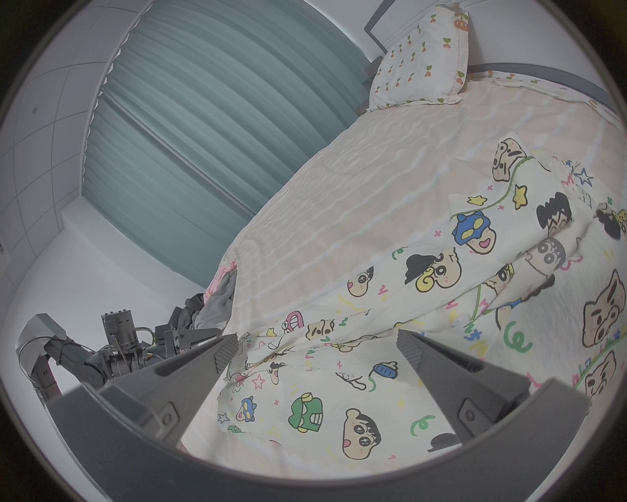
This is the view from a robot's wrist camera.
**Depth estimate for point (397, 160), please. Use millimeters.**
313

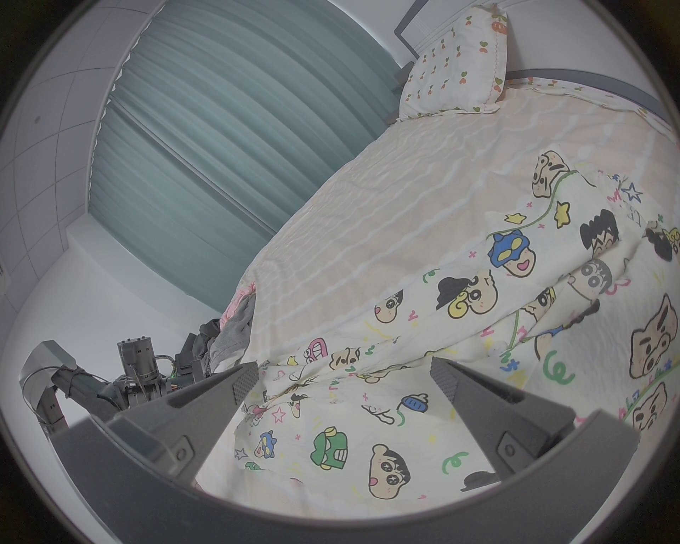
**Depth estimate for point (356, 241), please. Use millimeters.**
373

